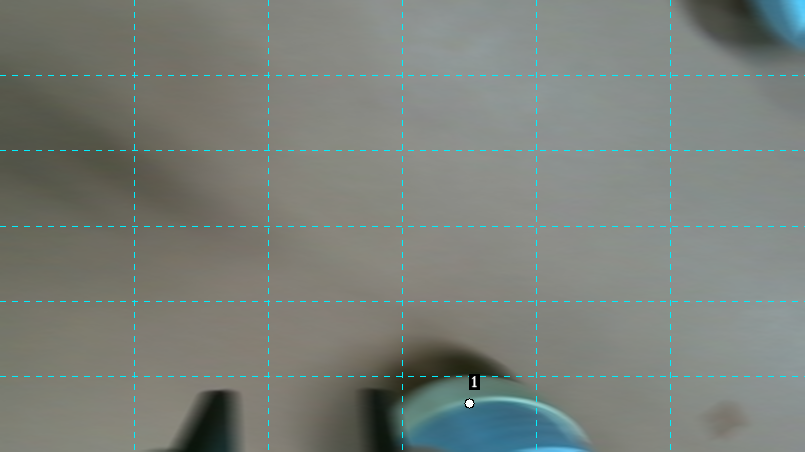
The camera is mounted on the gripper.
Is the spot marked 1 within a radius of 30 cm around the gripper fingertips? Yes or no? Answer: yes
